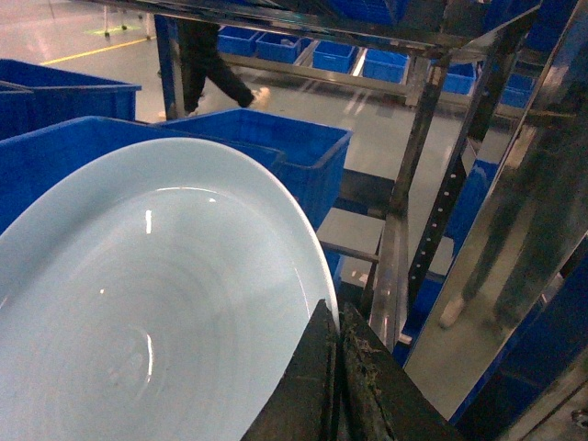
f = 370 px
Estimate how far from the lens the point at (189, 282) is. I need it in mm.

The point at (189, 282) appears at a camera distance of 143 mm.

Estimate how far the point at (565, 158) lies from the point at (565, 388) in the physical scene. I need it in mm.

A straight line from the point at (565, 388) to the point at (565, 158) would be 163 mm long.

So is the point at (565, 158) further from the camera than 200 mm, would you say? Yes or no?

No.

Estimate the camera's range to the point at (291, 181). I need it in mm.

Along the camera's viewing axis, the point at (291, 181) is 583 mm out.

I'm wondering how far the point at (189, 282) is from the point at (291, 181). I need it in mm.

The distance from the point at (291, 181) to the point at (189, 282) is 451 mm.

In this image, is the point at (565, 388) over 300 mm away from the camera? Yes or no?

No.

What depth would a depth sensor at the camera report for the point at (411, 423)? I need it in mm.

Measured from the camera, the point at (411, 423) is 62 mm away.

